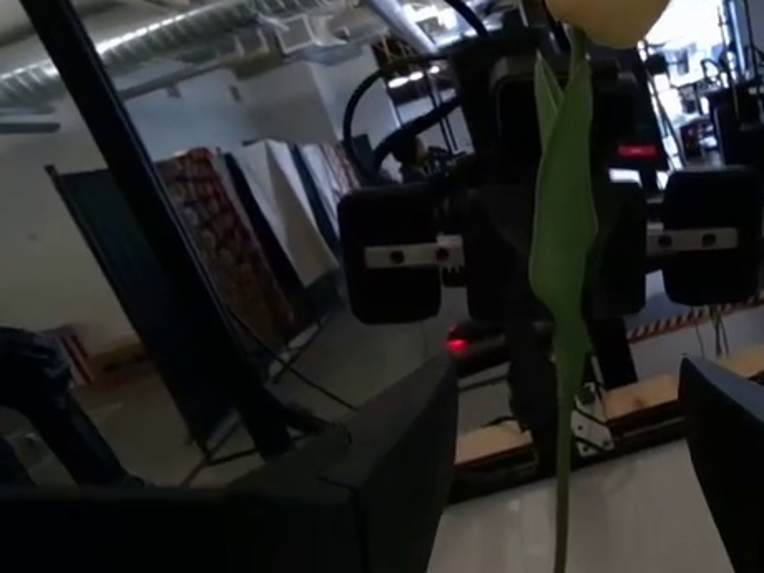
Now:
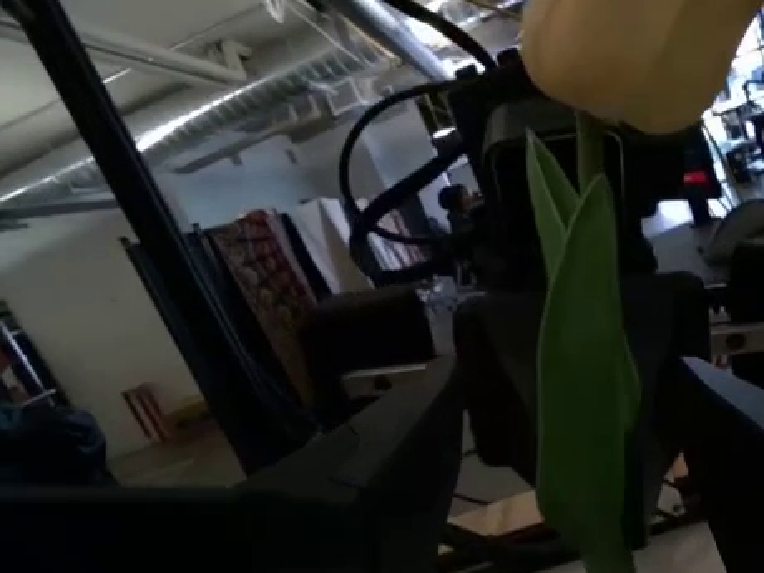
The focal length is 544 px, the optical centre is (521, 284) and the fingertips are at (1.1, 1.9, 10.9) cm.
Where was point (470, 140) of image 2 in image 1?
[469, 90]
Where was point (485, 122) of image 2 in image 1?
[489, 72]
